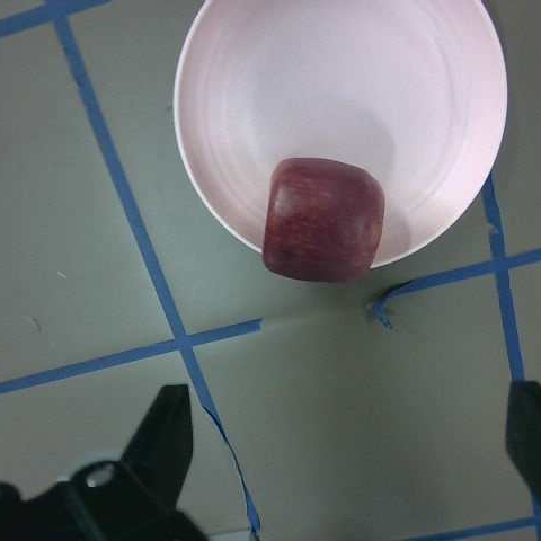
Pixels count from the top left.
Relative to the end effector, the bowl @ x=389, y=89 falls on the right.
To point right at the apple @ x=325, y=219, I need to shift 0.6 cm to the left and 3.7 cm up.
Depth-wise, along the approach, the bowl @ x=389, y=89 lies in front of the fingers by 20.1 cm.
In the pointing direction, the distance still to close between the jaws and the apple @ x=325, y=219 is 14.3 cm.
